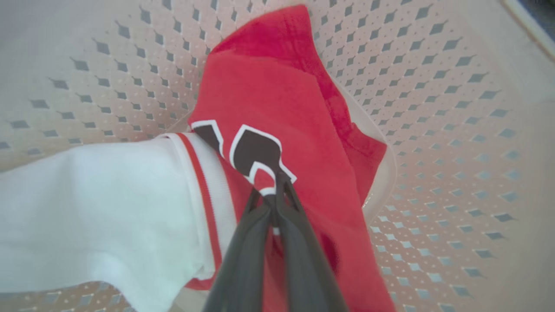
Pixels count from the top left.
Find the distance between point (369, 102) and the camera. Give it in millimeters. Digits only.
170
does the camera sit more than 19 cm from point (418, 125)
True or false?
false
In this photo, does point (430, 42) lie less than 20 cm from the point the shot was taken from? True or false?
true
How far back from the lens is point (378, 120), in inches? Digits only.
7
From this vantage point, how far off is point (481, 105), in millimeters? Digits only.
111
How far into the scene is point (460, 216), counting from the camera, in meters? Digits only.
0.12
